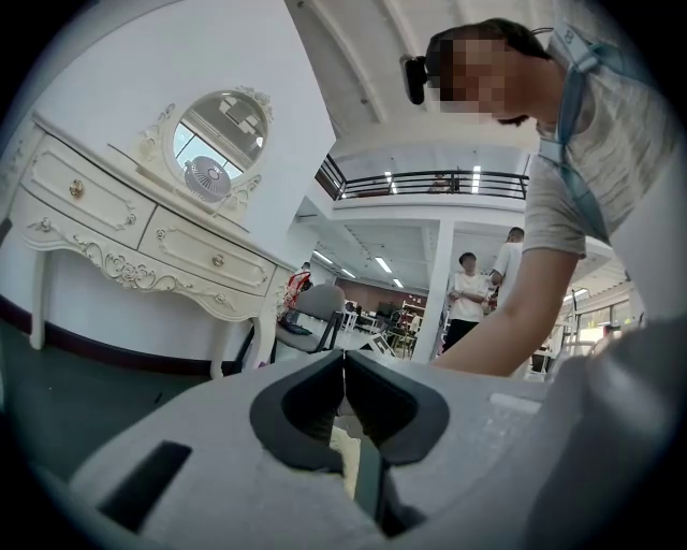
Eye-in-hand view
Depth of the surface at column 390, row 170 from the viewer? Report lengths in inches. 176.5 in, roughly.
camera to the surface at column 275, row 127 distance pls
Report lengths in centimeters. Somewhere near 75.7 cm.
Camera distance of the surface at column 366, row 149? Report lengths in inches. The surface at column 366, row 149 sits about 156.2 in away.
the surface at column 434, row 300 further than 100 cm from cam Yes.
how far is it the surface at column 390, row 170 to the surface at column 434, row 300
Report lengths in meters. Best guess: 4.326 m.
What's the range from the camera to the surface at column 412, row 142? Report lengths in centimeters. Approximately 333.3 cm.
